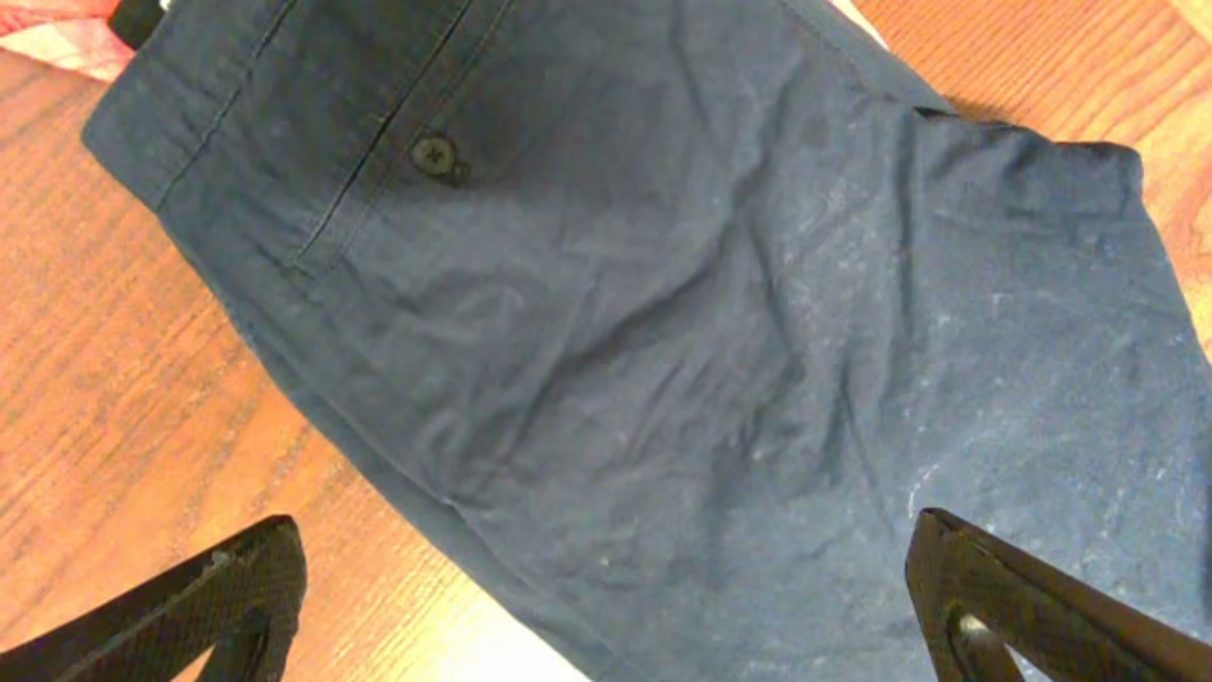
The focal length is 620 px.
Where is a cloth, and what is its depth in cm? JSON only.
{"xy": [692, 309], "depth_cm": 25.0}
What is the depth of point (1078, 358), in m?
0.26
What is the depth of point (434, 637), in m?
0.26
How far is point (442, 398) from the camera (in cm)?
24.7
